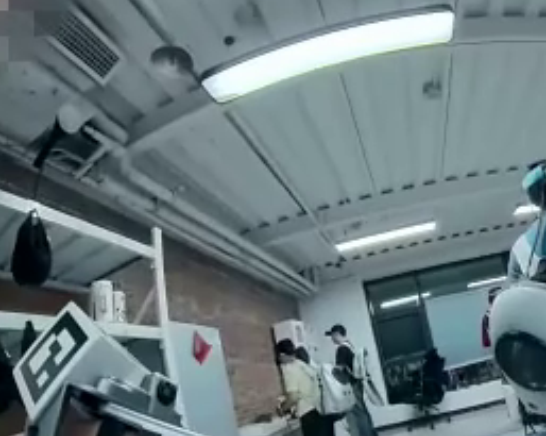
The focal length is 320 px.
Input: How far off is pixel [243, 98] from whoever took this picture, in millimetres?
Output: That's 1925 millimetres.
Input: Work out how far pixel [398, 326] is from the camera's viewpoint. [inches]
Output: Looks like 144.7 inches.
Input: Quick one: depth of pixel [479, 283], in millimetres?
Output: Roughly 3478 millimetres from the viewpoint.
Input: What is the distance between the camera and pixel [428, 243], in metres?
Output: It's roughly 3.915 metres from the lens.
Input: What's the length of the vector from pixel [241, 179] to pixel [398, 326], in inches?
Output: About 97.9 inches, straight-line.
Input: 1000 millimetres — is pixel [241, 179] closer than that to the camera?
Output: No.
